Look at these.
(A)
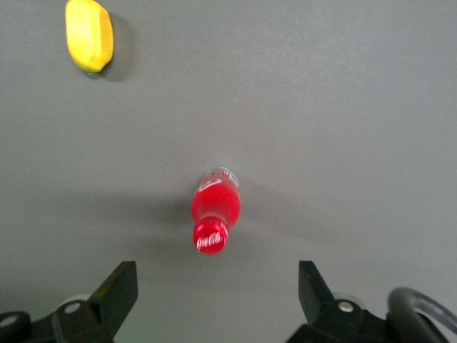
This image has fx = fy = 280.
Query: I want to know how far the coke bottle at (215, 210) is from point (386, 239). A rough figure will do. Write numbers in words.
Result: Twelve inches.
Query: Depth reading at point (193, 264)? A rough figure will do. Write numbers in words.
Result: Sixteen inches.
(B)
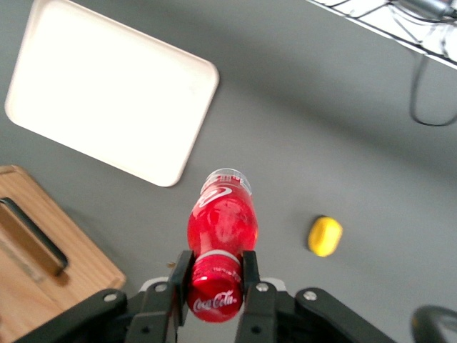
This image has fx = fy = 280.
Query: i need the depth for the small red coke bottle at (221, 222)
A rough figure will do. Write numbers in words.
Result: Six inches.
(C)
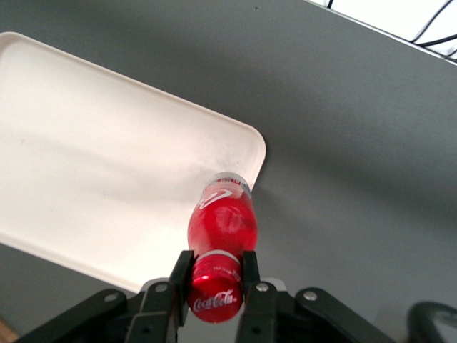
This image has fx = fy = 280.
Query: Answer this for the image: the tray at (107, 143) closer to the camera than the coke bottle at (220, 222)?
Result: No.
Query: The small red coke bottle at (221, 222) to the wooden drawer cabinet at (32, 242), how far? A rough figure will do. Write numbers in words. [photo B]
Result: Nineteen inches.
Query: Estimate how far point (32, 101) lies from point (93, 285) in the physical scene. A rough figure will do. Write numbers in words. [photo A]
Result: Eleven inches.
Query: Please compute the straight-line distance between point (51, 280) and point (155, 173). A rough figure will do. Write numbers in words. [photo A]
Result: Nine inches.
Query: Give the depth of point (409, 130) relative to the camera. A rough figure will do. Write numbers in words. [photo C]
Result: Fifteen inches.
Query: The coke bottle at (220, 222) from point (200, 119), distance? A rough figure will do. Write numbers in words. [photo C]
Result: Nine inches.
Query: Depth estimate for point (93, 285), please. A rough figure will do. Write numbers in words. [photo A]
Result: Sixteen inches.
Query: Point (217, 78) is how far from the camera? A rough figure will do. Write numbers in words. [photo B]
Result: Twenty-one inches.
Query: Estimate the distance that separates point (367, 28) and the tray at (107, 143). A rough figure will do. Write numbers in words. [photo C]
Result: Fifteen inches.
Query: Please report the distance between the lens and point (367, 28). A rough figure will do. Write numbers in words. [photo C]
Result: Fourteen inches.
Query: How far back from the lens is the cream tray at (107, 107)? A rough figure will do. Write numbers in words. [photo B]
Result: Twenty-two inches.
